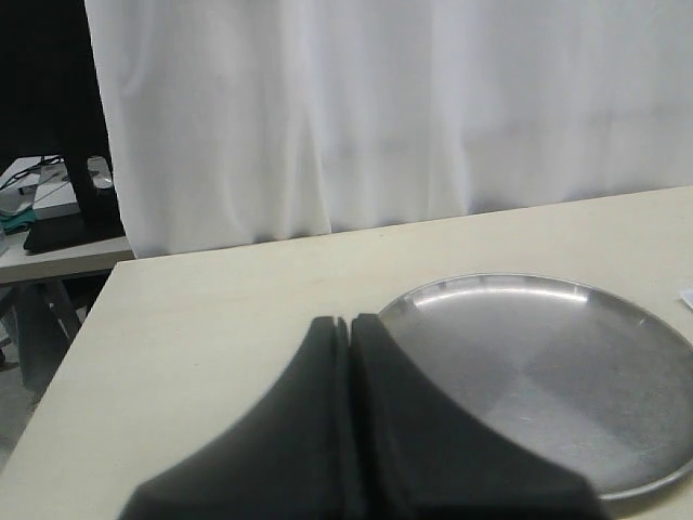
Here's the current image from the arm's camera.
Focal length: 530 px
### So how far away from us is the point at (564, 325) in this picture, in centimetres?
47cm.

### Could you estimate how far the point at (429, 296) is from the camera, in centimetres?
52cm.

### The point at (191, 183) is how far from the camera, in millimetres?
644mm.

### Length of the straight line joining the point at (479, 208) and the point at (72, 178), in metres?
0.66m.

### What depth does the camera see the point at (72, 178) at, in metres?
0.89m.

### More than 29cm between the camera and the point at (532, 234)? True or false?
True.

